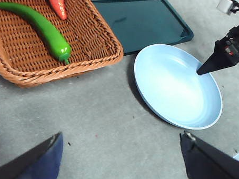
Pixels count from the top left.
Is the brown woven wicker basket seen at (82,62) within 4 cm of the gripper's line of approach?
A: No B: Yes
A: No
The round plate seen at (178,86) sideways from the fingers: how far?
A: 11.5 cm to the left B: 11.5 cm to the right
B: 11.5 cm to the right
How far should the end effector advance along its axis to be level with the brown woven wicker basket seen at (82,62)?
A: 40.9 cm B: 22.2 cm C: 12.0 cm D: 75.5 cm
B: 22.2 cm
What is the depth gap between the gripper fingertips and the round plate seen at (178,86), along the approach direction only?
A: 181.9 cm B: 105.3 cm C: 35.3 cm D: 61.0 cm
C: 35.3 cm
